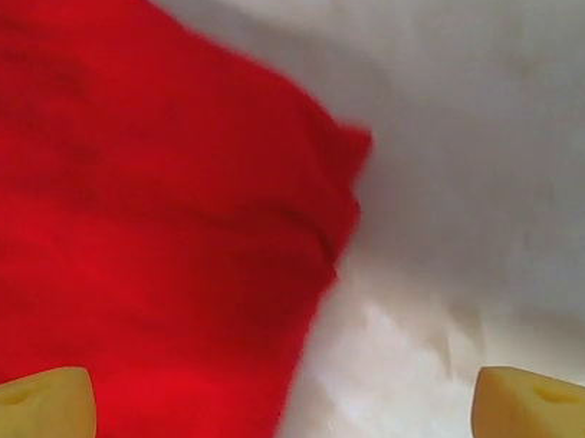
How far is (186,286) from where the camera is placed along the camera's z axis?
0.150 meters

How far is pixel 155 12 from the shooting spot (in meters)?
0.167

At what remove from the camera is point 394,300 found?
0.519ft

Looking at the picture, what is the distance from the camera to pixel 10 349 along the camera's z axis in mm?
161

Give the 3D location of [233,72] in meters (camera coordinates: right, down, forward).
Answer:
(-0.016, -0.041, 0.154)

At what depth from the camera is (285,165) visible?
147mm

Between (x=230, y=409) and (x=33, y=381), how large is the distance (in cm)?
7.0

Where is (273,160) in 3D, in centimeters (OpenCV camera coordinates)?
(-0.5, -1.6, 14.7)

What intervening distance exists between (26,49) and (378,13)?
11.2 centimetres

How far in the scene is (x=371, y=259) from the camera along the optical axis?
161 millimetres

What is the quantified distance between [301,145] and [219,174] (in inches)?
0.90

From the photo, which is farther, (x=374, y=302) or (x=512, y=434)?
(x=374, y=302)

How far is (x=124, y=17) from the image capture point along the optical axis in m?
0.169

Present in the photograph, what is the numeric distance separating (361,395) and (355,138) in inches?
2.79

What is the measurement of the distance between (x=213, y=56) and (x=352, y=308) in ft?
0.266

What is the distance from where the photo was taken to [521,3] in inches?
6.03

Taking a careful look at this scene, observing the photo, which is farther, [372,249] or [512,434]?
[372,249]

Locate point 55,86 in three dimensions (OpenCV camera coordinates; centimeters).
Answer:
(-7.3, -4.1, 16.9)

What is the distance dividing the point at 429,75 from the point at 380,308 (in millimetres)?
67

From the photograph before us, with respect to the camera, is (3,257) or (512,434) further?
(3,257)

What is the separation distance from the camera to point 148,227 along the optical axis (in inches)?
6.04
